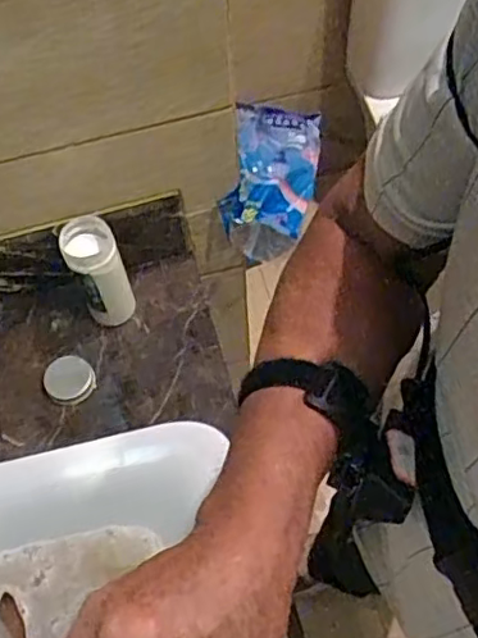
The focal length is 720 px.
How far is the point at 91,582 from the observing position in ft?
2.230

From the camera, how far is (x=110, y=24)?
2.106ft

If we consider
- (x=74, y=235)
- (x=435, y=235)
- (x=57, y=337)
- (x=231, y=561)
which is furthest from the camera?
(x=57, y=337)

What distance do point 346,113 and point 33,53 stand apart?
1028 millimetres

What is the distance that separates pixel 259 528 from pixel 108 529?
41.0 cm

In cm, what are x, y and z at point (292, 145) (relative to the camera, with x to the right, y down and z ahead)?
(7.2, -23.4, 98.7)

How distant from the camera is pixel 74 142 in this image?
0.742m

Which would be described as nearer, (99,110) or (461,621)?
(461,621)

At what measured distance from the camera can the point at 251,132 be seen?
0.986m

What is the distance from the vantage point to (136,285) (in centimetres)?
90.7

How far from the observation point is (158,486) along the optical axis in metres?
0.702

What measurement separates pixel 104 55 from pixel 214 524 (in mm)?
485

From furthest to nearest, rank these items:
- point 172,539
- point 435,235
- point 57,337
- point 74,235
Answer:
point 57,337, point 74,235, point 172,539, point 435,235

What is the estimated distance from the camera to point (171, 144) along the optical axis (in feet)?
2.575

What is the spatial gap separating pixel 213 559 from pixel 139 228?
0.596m

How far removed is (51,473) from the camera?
27.60 inches

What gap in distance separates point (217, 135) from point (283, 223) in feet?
0.610

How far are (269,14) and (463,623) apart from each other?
49.98 inches

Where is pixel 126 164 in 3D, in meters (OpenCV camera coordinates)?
(-0.124, -0.168, 0.789)

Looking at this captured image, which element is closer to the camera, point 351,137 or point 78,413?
point 78,413

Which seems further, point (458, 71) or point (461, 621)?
point (461, 621)

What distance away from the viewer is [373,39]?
1.470 meters

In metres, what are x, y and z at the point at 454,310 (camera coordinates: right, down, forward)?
(0.100, -0.004, 0.338)
